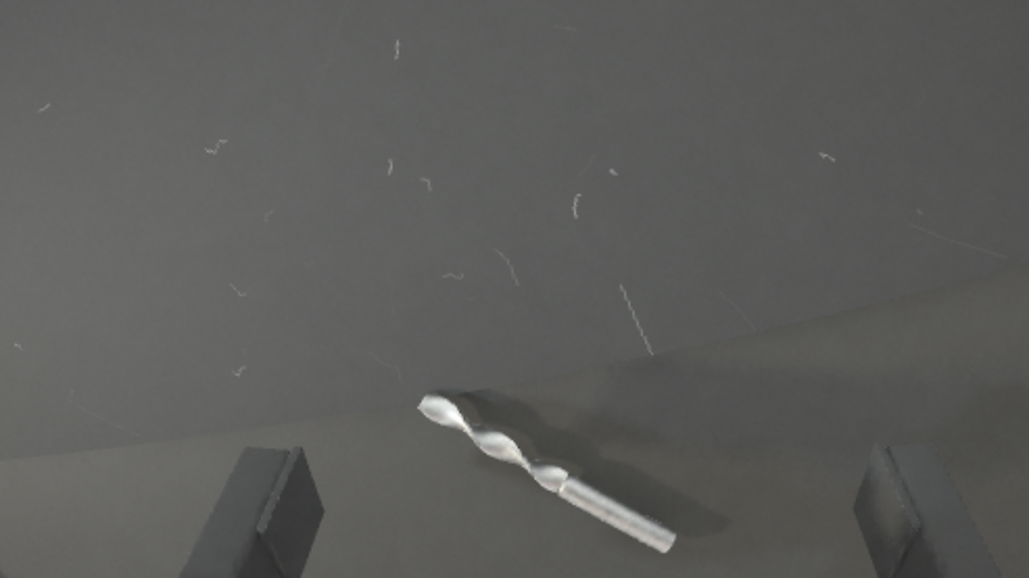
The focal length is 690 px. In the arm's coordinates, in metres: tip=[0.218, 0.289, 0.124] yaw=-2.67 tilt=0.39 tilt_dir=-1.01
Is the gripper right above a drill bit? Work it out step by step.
Drill bit: pixel (554, 476)
Spot straight below the gripper: (593, 431)
Gap right in the image: about -0.009 m
Gap up in the image: about -0.008 m
Image right, in the arm's axes = (cos(yaw), sin(yaw)) = (cos(-2.67), sin(-2.67)) = (-0.891, -0.454)
Image up, in the arm's axes = (-sin(yaw), cos(yaw)) = (0.454, -0.891)
Move = gap right * image right + gap up * image up = -0.009 * (-0.891, -0.454) + (-0.008) * (0.454, -0.891) = (0.004, 0.011) m
New position = tip + move = (0.218, 0.289) + (0.004, 0.011) = (0.222, 0.300) m
Length of the move = sqrt(0.004^2 + 0.011^2) = 0.012 m
Lined up (within 0.02 m)? 0.012 < 0.02, so yes
